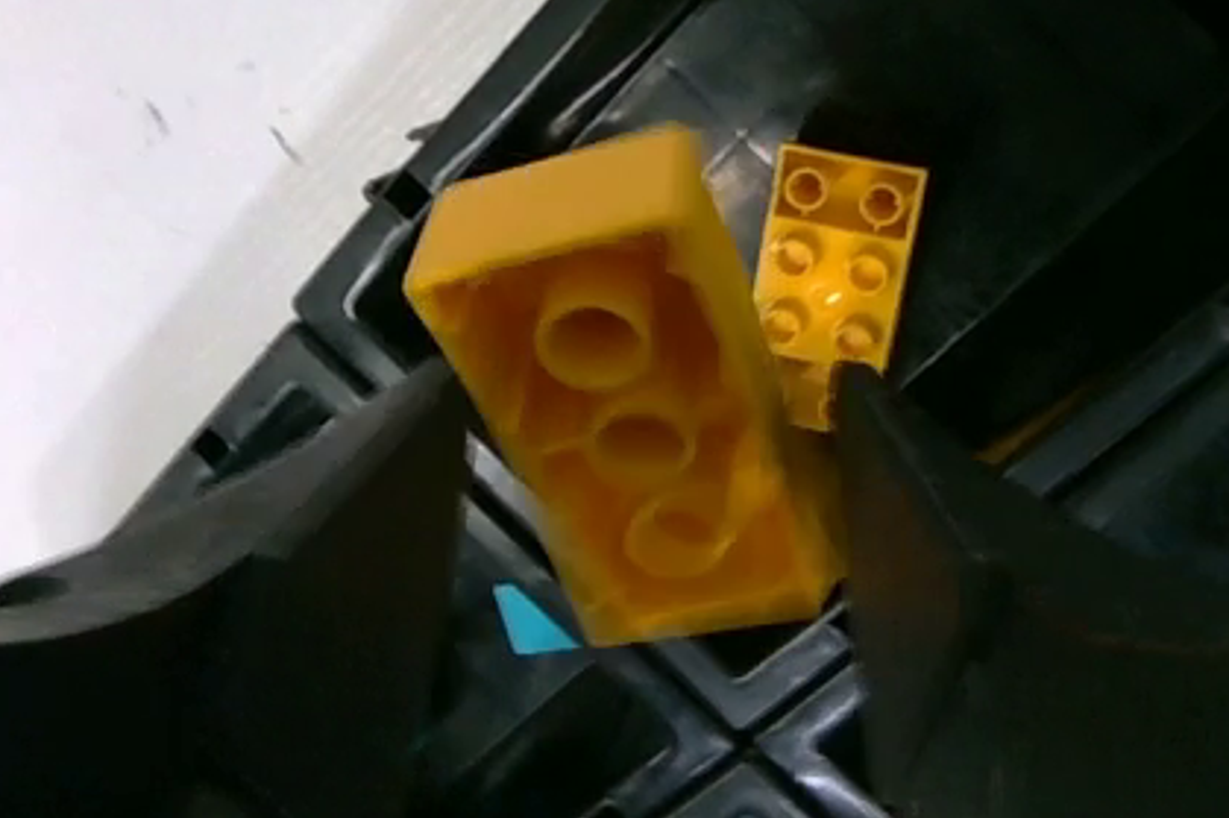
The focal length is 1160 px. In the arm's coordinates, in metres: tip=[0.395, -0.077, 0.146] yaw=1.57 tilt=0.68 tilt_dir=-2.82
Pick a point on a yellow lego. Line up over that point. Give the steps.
Yellow lego: at (579, 285)
Going straight down, the gripper lands at: (646, 388)
Error right in the picture ≈ -0.004 m
Error up in the picture ≈ 0.017 m
Picture right, in the arm's axes = (cos(yaw), sin(yaw)) = (cos(1.57), sin(1.57)) = (0.001, 1.000)
Picture up, in the arm's axes = (-sin(yaw), cos(yaw)) = (-1.000, 0.001)
Move = error right × picture right + error up × picture up = -0.004 × (0.001, 1.000) + 0.017 × (-1.000, 0.001) = (-0.017, -0.004) m
Goal = tip + move = (0.395, -0.077) + (-0.017, -0.004) = (0.378, -0.081) m
Length of the move = √((-0.017)² + (-0.004)²) = 0.017 m
Lined up already (within 0.02 m)? 0.017 < 0.02, so yes
